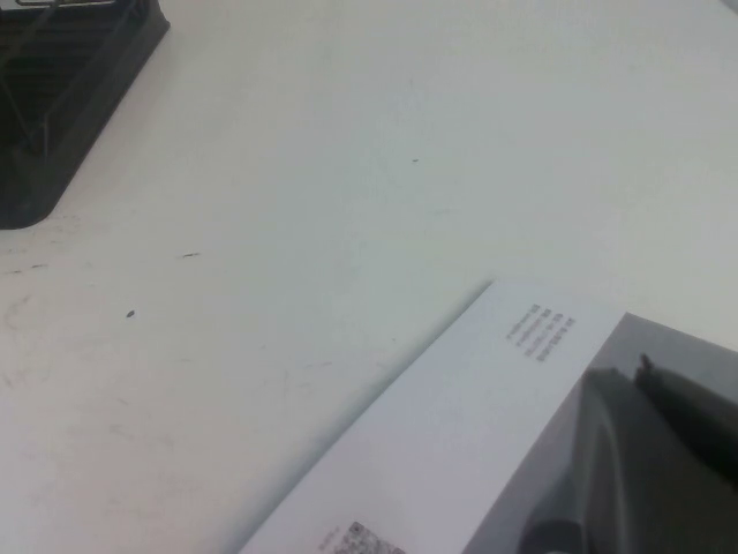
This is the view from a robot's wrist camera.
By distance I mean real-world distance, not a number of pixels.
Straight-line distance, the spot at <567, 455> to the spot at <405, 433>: 2 inches.
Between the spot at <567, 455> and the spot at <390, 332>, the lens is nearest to the spot at <567, 455>.
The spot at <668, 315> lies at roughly 12 inches from the camera.
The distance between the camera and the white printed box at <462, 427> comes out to 10 inches.
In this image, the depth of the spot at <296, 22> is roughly 23 inches.
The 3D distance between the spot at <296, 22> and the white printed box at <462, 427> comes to 17 inches.
